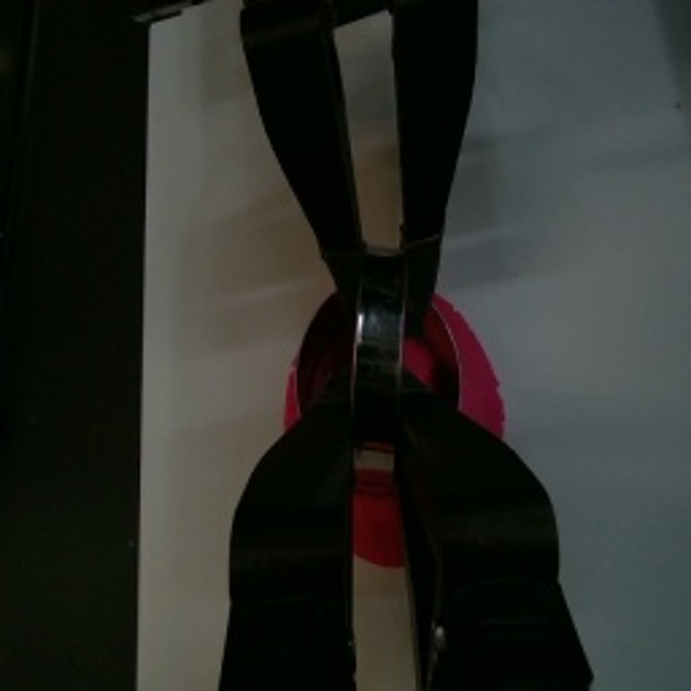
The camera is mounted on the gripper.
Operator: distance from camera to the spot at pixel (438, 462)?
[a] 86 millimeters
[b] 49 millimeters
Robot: a
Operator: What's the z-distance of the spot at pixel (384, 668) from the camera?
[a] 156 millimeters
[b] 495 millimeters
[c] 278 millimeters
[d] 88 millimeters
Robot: a
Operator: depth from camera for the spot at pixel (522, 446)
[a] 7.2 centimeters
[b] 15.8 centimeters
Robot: b
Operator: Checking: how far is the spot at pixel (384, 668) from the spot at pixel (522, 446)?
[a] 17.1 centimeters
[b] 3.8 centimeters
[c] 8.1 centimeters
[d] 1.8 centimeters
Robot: c
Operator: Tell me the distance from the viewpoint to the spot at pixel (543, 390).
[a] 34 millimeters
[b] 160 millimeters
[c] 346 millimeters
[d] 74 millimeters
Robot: b
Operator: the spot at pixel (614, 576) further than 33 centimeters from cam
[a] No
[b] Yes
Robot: a
